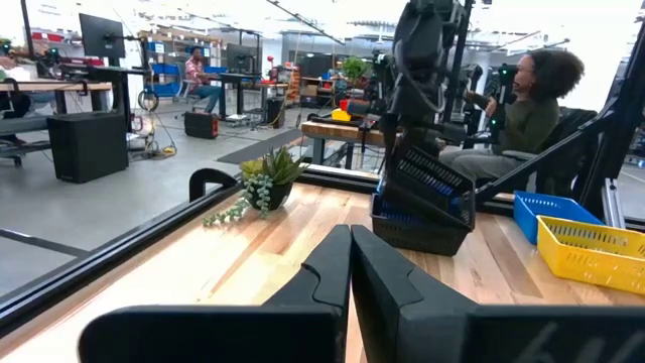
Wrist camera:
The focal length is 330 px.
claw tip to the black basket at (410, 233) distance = 408 mm
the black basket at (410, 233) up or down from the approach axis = down
